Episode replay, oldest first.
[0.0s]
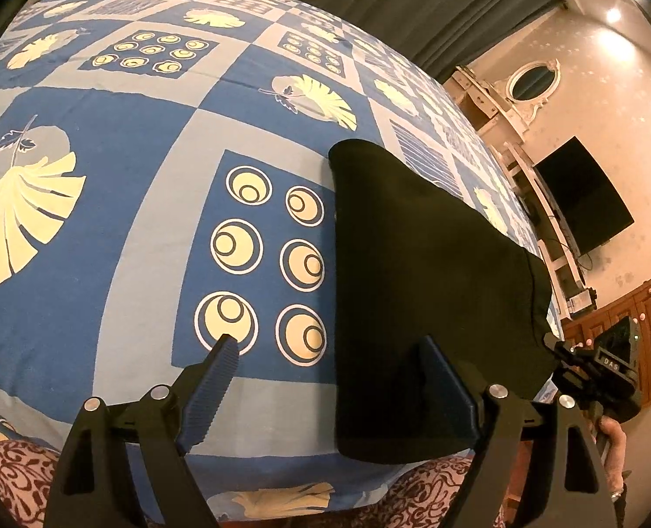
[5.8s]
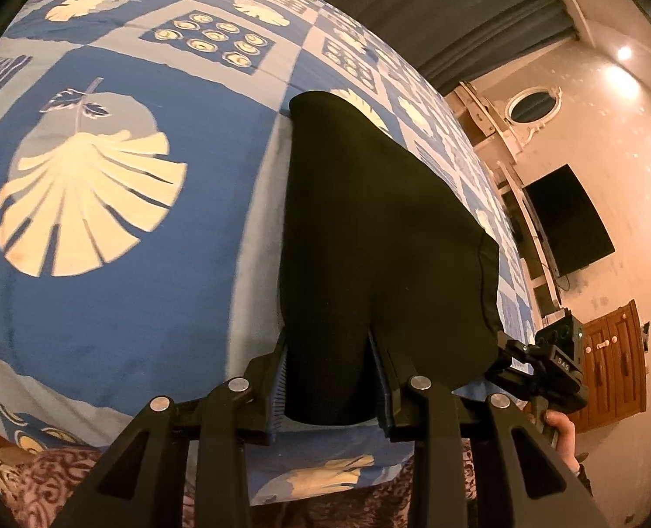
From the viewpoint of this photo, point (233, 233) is 5.9 inches away.
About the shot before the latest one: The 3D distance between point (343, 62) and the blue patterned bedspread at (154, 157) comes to 20.7 inches.
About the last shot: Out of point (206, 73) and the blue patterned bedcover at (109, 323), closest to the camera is the blue patterned bedcover at (109, 323).
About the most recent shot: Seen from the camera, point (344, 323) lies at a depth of 4.3 inches.
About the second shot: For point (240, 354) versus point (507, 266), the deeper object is point (507, 266).
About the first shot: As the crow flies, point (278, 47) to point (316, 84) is 5.4 inches.
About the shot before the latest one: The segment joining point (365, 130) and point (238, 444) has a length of 14.5 inches.
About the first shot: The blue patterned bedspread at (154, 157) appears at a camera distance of 5.9 inches.
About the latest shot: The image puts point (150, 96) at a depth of 5.4 inches.
